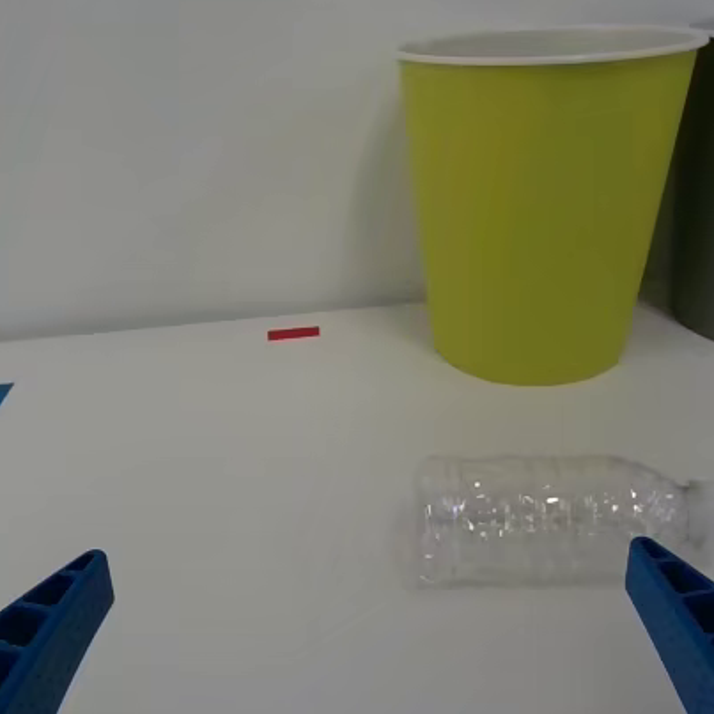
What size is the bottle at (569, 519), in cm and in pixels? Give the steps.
Actual size: about 14.4 cm
Endpoints: (418, 521), (708, 518)
Apparent size = sqrt((708 - 418)^2 + (521 - 518)^2) = 290 px
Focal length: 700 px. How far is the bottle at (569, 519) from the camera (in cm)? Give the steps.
Distance from the camera = focal length * actual size / apparent size = 700 * 14.4 / 290 = 34.8 cm
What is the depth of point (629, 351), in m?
0.554
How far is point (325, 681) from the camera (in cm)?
31.3
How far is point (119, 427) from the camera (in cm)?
50.4
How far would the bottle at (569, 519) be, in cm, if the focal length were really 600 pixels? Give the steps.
Distance from the camera = focal length * actual size / apparent size = 600 * 14.4 / 290 = 29.8 cm
